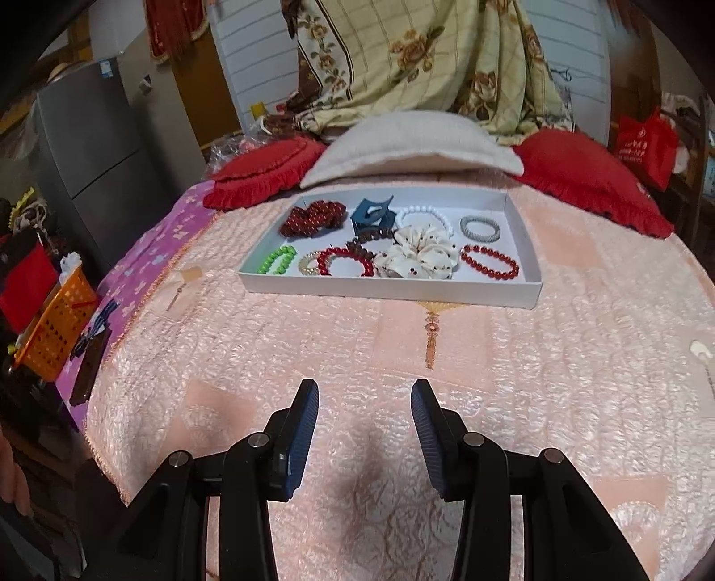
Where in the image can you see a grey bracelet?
[479,226]

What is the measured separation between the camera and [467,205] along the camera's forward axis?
1.209 ft

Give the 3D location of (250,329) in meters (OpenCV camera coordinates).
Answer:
(-0.120, 0.013, 0.286)

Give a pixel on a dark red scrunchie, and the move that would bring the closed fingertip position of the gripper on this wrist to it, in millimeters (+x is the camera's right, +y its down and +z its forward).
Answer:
[313, 218], offset (-67, -176, 238)

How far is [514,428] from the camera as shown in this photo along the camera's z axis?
0.17 metres

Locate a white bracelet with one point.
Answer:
(424, 214)

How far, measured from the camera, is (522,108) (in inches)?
25.90

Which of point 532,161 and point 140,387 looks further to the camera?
point 532,161

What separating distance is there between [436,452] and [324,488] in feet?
0.43

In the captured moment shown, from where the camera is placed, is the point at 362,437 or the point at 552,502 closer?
the point at 552,502

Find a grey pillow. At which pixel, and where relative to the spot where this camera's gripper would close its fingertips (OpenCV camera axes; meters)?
(411, 148), offset (0.091, -0.335, 0.287)

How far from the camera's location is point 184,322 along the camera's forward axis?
31.9cm

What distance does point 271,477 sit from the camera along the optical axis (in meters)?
0.07

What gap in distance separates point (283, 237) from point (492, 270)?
0.29m

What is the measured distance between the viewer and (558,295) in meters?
0.24

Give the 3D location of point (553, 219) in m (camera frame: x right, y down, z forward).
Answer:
(0.292, -0.148, 0.323)

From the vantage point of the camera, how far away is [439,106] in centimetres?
68.8

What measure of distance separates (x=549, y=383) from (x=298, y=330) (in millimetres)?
238

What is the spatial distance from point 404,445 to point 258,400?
0.13m

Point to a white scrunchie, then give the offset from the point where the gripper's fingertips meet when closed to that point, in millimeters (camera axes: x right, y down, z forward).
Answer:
(422, 253), offset (63, -103, 145)

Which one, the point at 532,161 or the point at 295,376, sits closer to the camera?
the point at 295,376

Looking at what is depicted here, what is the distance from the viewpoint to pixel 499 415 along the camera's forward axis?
0.18 meters

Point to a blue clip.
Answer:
(372, 214)
